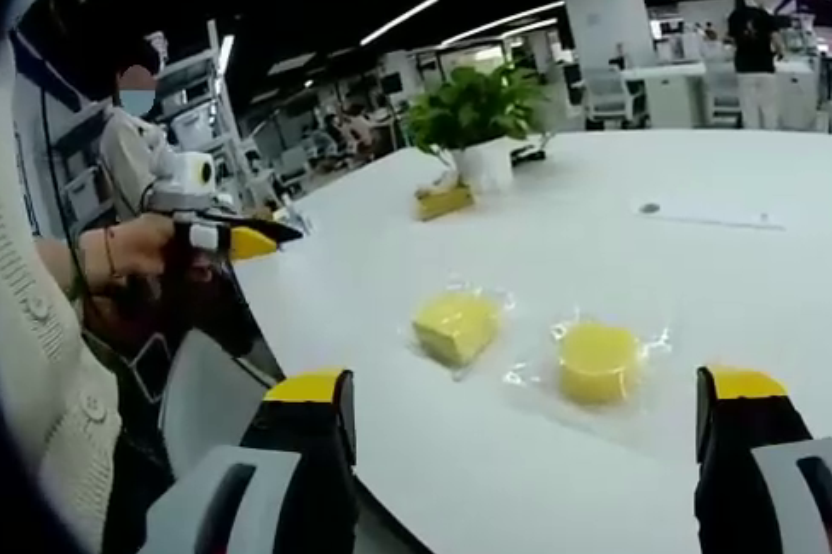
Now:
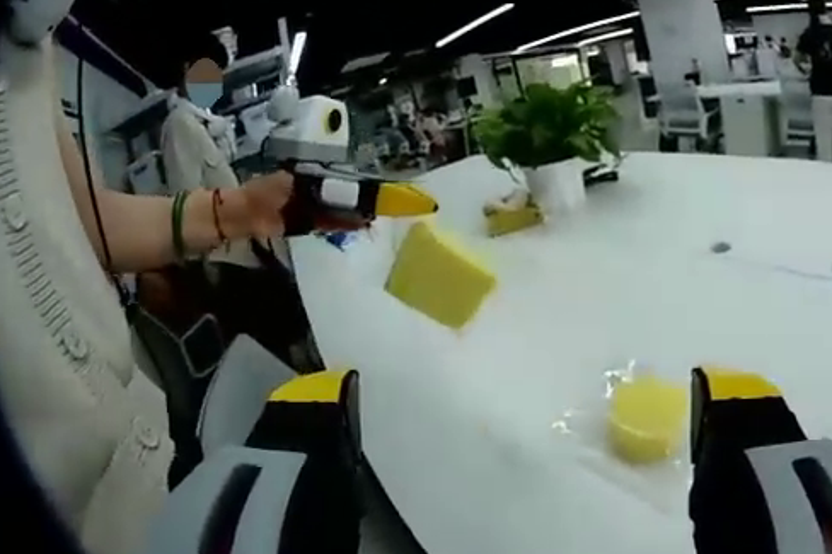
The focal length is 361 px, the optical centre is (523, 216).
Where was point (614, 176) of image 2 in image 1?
[542, 155]
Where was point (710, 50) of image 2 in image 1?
[634, 36]
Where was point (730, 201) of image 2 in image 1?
[656, 170]
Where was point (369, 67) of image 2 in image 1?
[294, 69]
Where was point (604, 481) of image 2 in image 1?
[563, 426]
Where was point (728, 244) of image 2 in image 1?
[657, 205]
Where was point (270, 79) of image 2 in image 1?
[199, 84]
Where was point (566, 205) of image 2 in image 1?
[495, 185]
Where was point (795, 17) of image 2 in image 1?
[721, 2]
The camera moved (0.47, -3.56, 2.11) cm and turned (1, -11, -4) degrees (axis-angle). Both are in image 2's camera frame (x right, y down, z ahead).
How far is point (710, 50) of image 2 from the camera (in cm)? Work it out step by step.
Match in image 1: (634, 36)
Lens distortion: too large to triangulate
Estimated depth ≈ 436.2 cm
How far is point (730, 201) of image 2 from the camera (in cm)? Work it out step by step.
Match in image 1: (656, 170)
Lens distortion: too large to triangulate
Estimated depth ≈ 71.4 cm
